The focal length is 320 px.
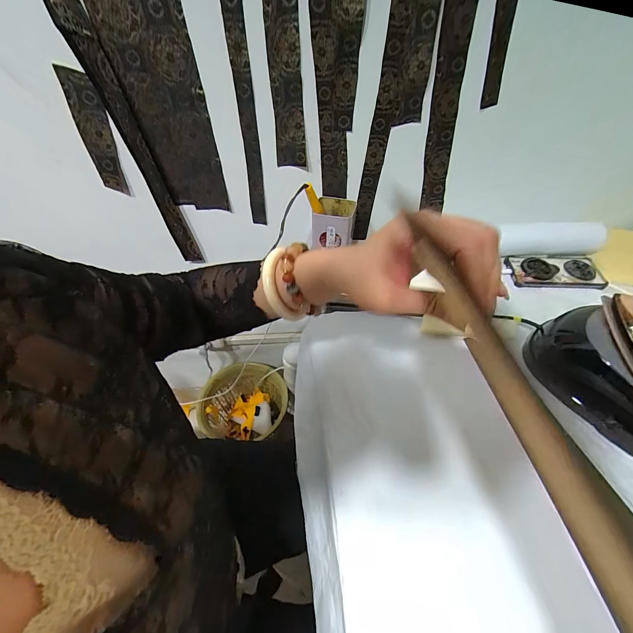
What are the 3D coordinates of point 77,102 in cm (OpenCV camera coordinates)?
(-34.3, -30.7, 45.2)

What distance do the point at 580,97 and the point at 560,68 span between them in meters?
0.073

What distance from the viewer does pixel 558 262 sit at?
2.000ft

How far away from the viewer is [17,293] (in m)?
0.201

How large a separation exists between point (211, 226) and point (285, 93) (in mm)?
268

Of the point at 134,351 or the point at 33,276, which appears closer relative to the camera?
the point at 33,276

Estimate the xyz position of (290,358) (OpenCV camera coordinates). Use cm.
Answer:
(-7.1, 11.4, 84.4)

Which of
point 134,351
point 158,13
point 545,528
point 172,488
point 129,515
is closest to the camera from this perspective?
point 129,515

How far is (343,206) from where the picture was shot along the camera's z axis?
0.584 metres

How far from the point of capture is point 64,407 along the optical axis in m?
0.197

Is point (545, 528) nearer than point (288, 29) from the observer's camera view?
Yes

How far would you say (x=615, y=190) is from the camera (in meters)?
0.602

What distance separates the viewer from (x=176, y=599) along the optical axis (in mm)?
221

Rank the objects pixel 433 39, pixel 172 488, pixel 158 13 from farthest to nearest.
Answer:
1. pixel 433 39
2. pixel 158 13
3. pixel 172 488

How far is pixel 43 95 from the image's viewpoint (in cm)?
45.7

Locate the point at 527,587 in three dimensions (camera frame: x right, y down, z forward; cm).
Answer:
(22.0, 28.3, 32.9)

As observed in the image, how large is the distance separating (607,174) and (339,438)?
681 mm

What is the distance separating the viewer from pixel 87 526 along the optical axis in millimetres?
183

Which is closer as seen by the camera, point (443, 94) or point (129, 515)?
point (129, 515)

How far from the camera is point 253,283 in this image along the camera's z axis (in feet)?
1.082

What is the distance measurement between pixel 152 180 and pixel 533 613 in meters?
0.767

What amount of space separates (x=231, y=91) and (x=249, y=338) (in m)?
0.598

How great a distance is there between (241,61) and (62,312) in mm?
418
